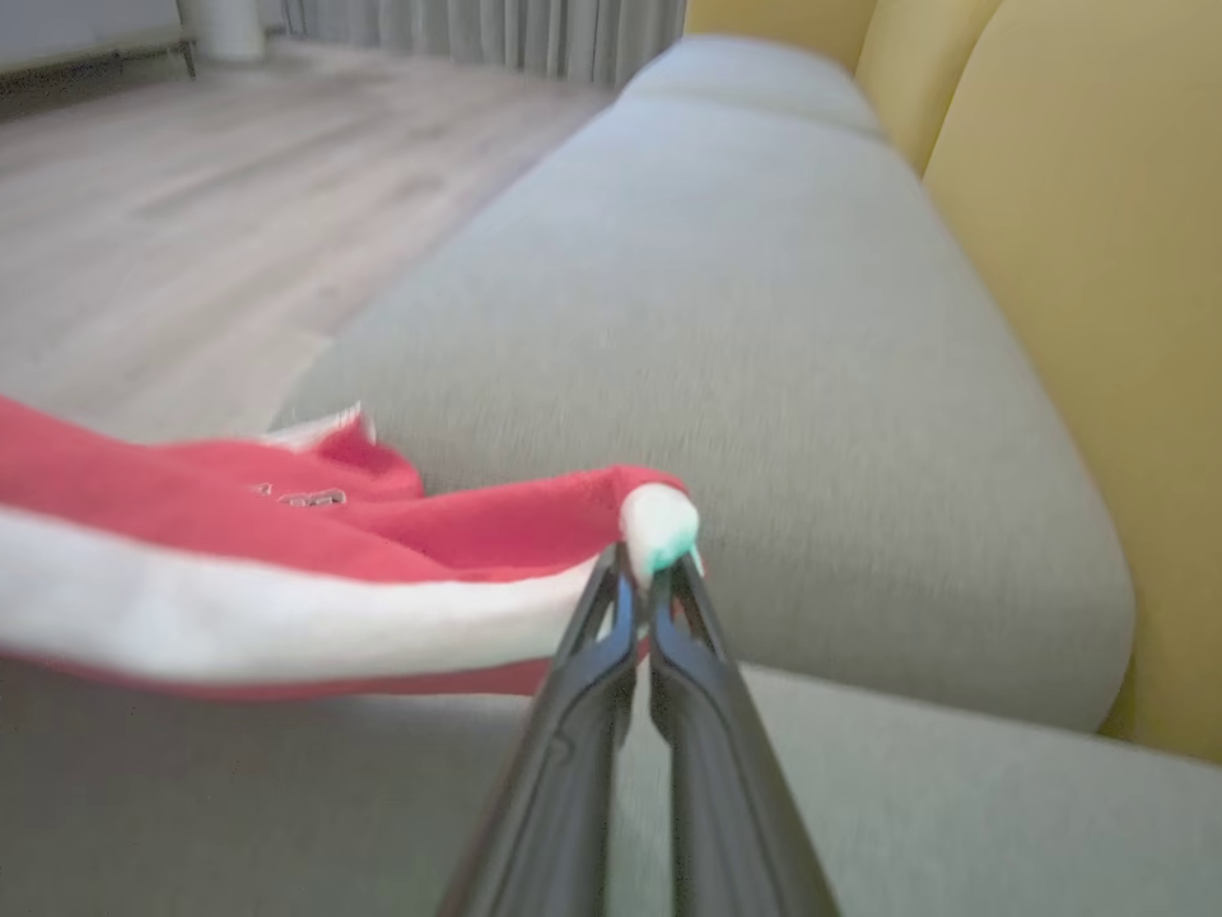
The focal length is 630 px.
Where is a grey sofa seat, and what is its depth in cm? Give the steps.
Position in the image: (705, 313)
Edges: (470, 224), (1119, 553)
Size in the image = sqrt((1119 - 470)^2 + (553 - 224)^2) = 728 px
True size: about 56.7 cm
Distance = focal length * true size / size in the image = 630 * 56.7 / 728 = 49.1 cm
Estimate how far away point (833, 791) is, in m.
0.209
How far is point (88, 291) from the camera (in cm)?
107.6
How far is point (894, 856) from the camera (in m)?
0.193
